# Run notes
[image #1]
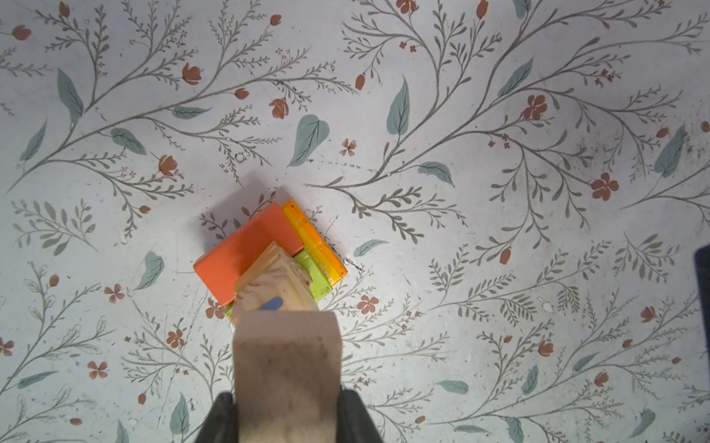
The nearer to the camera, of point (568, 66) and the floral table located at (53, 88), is the floral table located at (53, 88).
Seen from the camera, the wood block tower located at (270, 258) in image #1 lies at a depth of 15.8 centimetres.
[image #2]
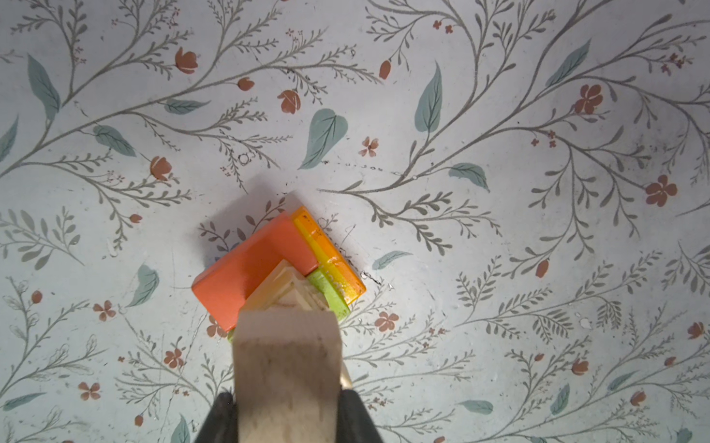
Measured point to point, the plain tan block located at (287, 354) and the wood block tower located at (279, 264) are 7.6 centimetres apart.
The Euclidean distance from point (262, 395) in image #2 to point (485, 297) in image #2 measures 17.8 centimetres.
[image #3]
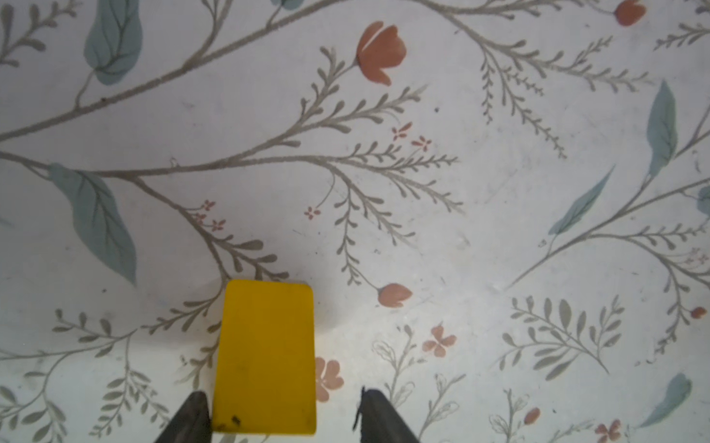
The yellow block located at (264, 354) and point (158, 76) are 8.1 centimetres apart.
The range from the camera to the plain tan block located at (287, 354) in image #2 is 8.3 centimetres.
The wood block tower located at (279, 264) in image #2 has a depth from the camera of 15.5 centimetres.
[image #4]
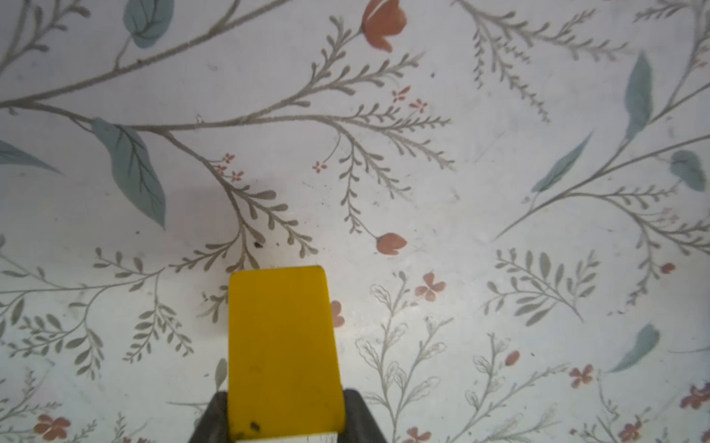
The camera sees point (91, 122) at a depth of 9.6 centimetres.
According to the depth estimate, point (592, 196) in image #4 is 15.4 centimetres from the camera.
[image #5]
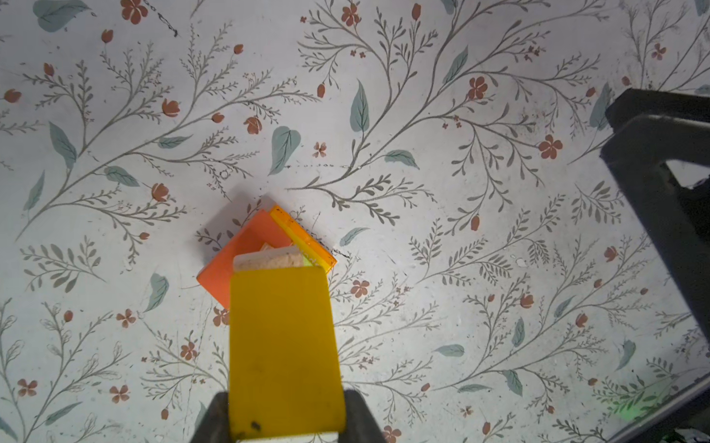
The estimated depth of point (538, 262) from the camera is 30.2 centimetres.
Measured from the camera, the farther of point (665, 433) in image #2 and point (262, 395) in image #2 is point (665, 433) in image #2.
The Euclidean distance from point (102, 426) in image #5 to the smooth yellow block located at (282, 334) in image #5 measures 23.3 centimetres.
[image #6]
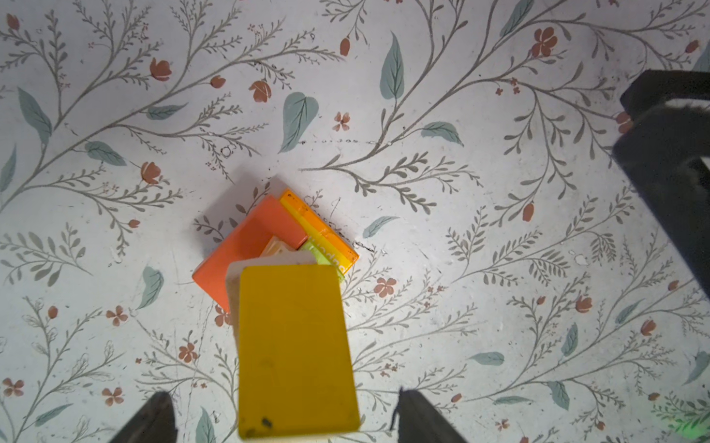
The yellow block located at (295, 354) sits 8.4 centimetres from the camera.
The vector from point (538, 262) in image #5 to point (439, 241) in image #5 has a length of 8.9 centimetres.
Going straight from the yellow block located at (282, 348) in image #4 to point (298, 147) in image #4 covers 6.6 centimetres.
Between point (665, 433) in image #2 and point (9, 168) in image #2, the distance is 46.6 centimetres.
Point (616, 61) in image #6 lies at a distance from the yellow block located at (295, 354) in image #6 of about 25.5 centimetres.
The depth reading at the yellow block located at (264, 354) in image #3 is 9.0 centimetres.
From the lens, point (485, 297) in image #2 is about 22.8 centimetres away.
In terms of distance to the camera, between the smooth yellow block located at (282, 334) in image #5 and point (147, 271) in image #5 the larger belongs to point (147, 271) in image #5.
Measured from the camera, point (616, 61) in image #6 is 23.2 centimetres away.
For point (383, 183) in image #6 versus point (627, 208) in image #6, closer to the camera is point (383, 183) in image #6.
